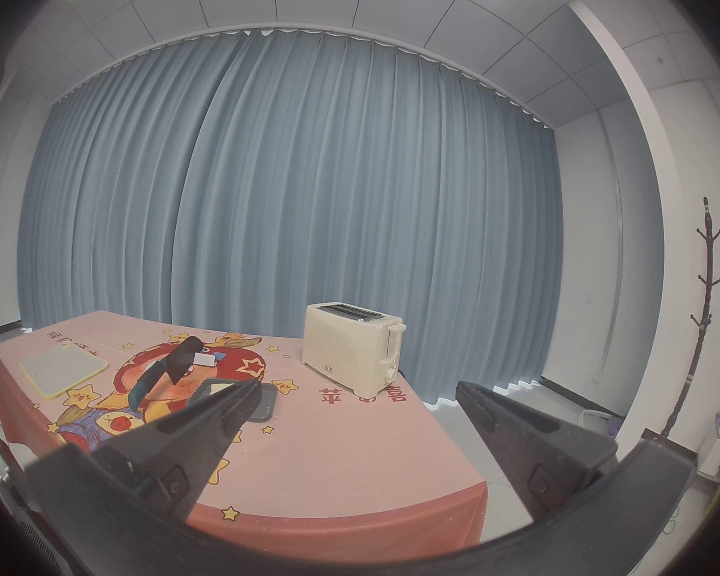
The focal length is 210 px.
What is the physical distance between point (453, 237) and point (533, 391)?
1.799 metres

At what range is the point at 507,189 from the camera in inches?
52.04

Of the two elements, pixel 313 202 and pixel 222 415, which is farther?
pixel 313 202

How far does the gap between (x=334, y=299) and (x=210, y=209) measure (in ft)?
2.947

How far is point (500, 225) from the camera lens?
1.349 meters

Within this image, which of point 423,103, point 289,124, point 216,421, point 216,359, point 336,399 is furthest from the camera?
point 423,103

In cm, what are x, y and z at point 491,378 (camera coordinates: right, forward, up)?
(112.9, 154.6, -78.5)

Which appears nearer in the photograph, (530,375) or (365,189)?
(365,189)

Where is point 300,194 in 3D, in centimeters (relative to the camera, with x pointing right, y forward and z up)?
(-33.9, 109.3, 52.6)

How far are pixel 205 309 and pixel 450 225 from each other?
1.607 meters

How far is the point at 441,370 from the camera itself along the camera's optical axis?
1411 millimetres

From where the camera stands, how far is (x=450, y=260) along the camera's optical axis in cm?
131.5

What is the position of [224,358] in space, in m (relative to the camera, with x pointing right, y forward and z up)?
(-0.349, 0.470, -0.184)

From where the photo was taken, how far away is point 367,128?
3.618ft

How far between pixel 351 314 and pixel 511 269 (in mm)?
1547

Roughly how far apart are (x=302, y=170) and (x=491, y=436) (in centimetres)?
130.8

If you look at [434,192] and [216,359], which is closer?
[216,359]

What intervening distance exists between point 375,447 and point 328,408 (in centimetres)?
12.0

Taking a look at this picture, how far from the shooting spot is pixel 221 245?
1063mm

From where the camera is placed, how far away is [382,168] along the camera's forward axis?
3.790 feet

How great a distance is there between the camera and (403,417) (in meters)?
0.353

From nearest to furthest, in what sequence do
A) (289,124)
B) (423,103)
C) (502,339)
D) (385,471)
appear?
(385,471)
(289,124)
(423,103)
(502,339)

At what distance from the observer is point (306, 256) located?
113.4 centimetres
